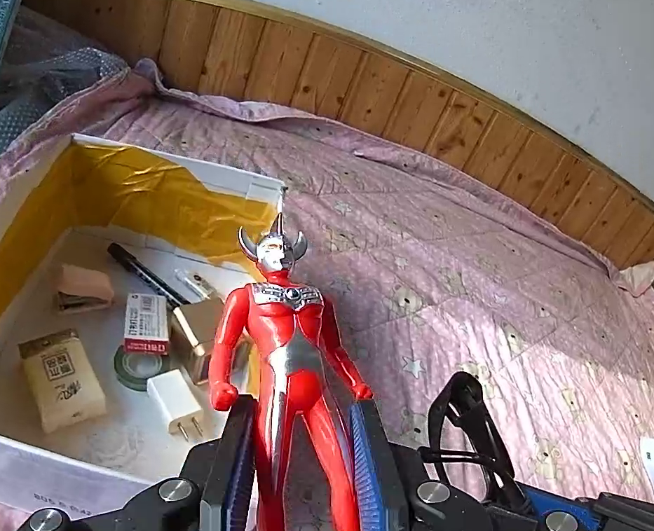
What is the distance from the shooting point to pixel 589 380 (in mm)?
558

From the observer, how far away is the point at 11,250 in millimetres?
284

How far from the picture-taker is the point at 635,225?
87.0 centimetres

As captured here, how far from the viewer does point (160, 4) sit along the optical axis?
25.53 inches

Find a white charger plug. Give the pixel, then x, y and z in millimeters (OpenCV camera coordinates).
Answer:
(174, 405), at (-114, 104, 296)

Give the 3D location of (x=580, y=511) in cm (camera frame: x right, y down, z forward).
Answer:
(13.2, 12.1, 16.5)

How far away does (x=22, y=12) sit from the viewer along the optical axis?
1.688ft

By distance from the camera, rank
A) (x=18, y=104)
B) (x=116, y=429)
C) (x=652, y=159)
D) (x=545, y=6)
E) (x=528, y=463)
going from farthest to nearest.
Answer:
1. (x=652, y=159)
2. (x=545, y=6)
3. (x=18, y=104)
4. (x=528, y=463)
5. (x=116, y=429)

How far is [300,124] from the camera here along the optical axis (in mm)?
771

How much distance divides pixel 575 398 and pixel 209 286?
1.650ft

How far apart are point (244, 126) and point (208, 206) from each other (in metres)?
0.378

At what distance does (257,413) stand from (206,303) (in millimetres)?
258

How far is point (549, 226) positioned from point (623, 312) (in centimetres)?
26.8

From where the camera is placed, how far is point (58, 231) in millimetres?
383

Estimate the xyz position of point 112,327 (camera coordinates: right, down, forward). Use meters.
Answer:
(-0.192, 0.054, 0.349)

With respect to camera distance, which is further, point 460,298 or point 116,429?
point 460,298

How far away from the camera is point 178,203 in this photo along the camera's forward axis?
41.0cm

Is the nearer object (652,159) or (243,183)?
(243,183)
